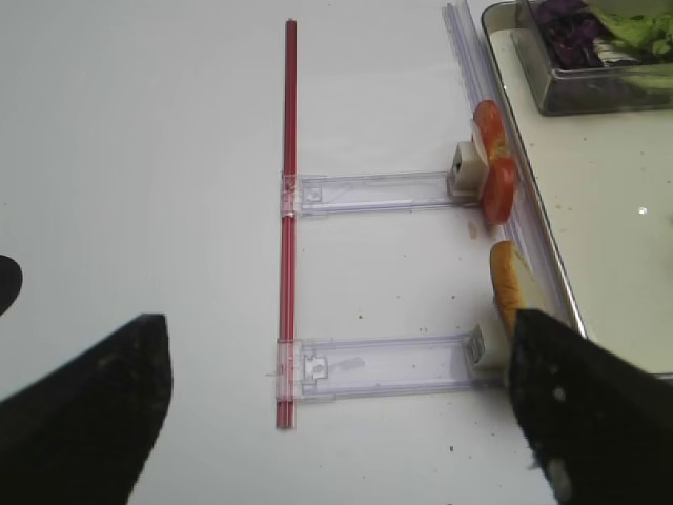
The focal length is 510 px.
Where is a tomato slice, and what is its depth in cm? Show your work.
Location: (501, 181)
Endpoints: (493, 224), (504, 157)
Size in the image = √((504 − 493)² + (224 − 157)²) = 68 px
True size ≈ 4.7 cm
Distance from the camera = focal length × true size ÷ size in the image = 510 × 4.7 ÷ 68 = 35.2 cm
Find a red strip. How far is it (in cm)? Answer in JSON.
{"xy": [288, 242], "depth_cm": 38.6}
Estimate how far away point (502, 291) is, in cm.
26.8
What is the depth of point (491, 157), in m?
0.358
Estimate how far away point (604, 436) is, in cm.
8.3
